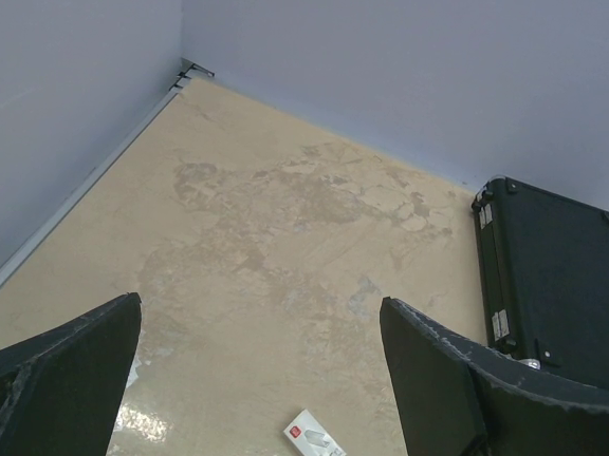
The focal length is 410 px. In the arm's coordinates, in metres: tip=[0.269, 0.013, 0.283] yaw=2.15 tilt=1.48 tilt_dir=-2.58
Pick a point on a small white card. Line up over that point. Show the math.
Small white card: pixel (314, 443)
Where the gripper would land: (206, 446)
Error right in the picture ≈ 0.094 m
Error up in the picture ≈ 0.003 m
Picture right, in the arm's axes = (cos(yaw), sin(yaw)) = (cos(2.15), sin(2.15)) = (-0.547, 0.837)
Picture up, in the arm's axes = (-sin(yaw), cos(yaw)) = (-0.837, -0.547)
Move = error right × picture right + error up × picture up = 0.094 × (-0.547, 0.837) + 0.003 × (-0.837, -0.547) = (-0.054, 0.077) m
Target = tip + move = (0.269, 0.013) + (-0.054, 0.077) = (0.215, 0.090) m
Distance to move = √((-0.054)² + 0.077²) = 0.094 m
Lined up before the move (within 0.02 m)? 0.094 ≥ 0.02, so no
